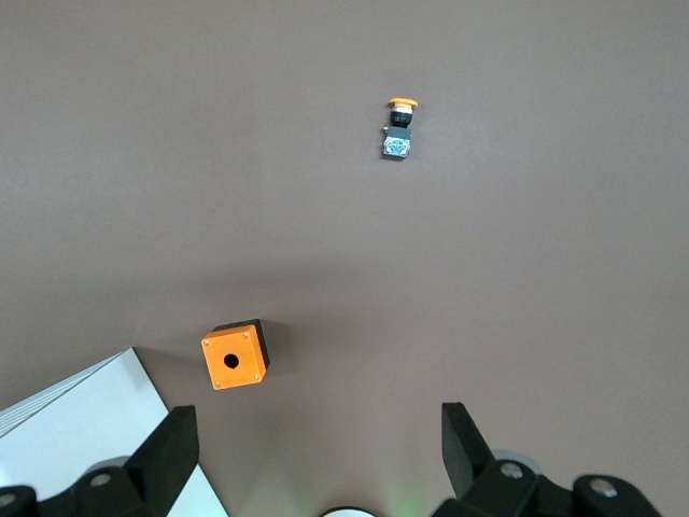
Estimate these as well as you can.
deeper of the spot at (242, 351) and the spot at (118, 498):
spot at (242, 351)
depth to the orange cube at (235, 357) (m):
0.601
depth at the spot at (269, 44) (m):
0.581
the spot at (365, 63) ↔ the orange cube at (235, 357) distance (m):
0.457
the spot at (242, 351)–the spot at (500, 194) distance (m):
0.433
